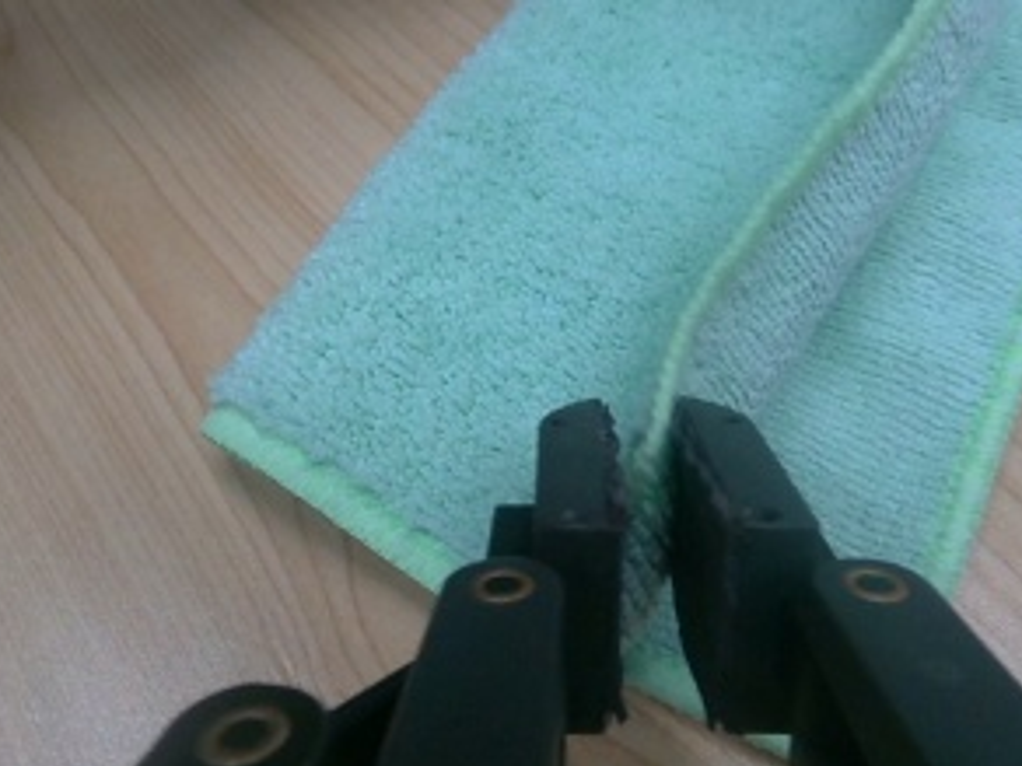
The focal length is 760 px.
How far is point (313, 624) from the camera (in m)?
0.130
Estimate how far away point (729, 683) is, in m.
0.074
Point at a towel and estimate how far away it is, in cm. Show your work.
Position in the image: (726, 201)
Opposite edges: (379, 166), (1019, 392)
Apparent size = √((1019 - 379)² + (392 - 166)²) = 679 px
Physical size ≈ 13.6 cm
Depth = focal length × physical size / apparent size = 760 × 13.6 / 679 = 15.2 cm
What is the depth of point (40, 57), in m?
0.198
